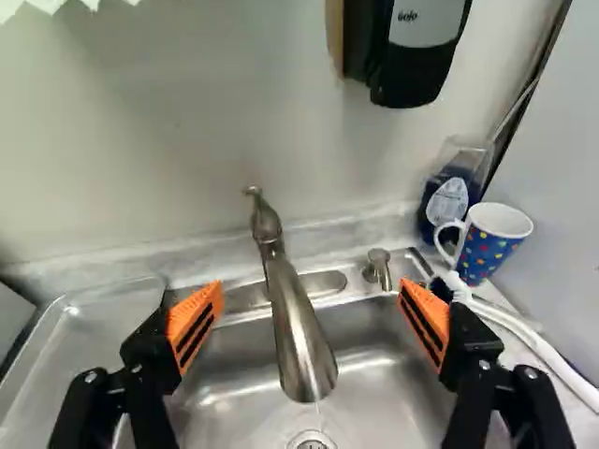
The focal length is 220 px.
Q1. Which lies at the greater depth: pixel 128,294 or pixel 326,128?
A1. pixel 128,294

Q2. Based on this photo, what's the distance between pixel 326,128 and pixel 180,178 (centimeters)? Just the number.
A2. 25.7

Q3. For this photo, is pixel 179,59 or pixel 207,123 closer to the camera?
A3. pixel 179,59

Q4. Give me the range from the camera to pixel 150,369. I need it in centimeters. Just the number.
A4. 10.4

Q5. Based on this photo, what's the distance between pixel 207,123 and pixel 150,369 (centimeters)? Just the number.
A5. 32.8

